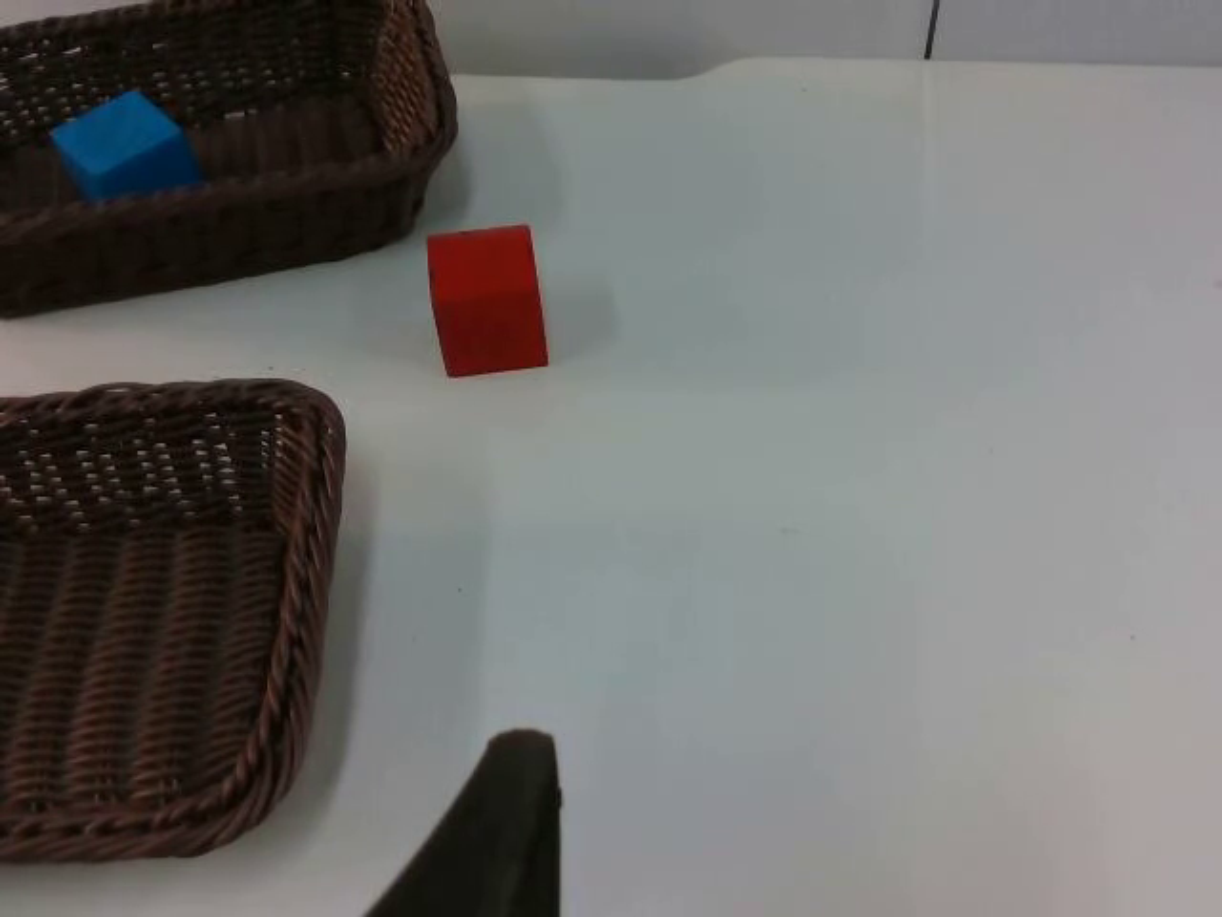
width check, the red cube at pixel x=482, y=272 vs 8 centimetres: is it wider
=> No.
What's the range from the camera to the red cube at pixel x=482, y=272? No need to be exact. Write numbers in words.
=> Fifty-three centimetres.
